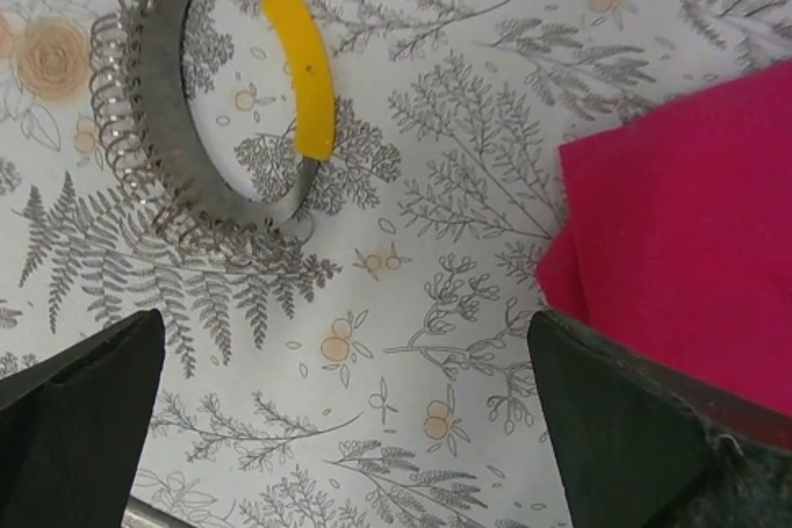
Along the approach axis, how far is the yellow strip seen at column 285, row 7 ahead of the jaws? Give it in centimeters.

18.5 centimetres.

Estimate how far the yellow strip seen at column 285, row 7 sits to the left or right of the gripper tips. Give it in centimeters.

Left by 3.0 centimetres.

